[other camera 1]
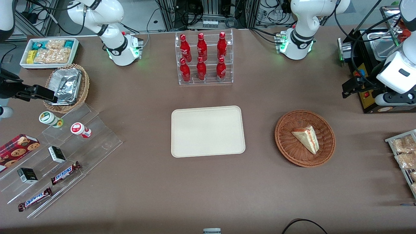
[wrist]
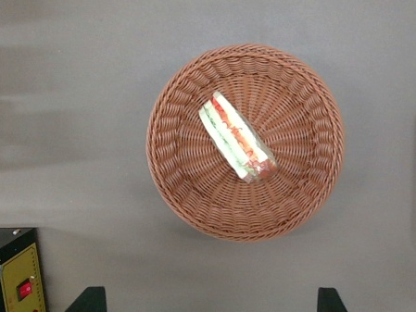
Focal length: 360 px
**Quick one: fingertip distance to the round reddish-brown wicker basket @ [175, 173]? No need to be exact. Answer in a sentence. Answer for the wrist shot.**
That's about 427 mm.

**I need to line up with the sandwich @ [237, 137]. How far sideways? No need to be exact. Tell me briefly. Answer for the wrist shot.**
9 mm to the right or so.

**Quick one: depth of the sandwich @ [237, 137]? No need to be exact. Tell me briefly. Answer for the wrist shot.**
483 mm or so.

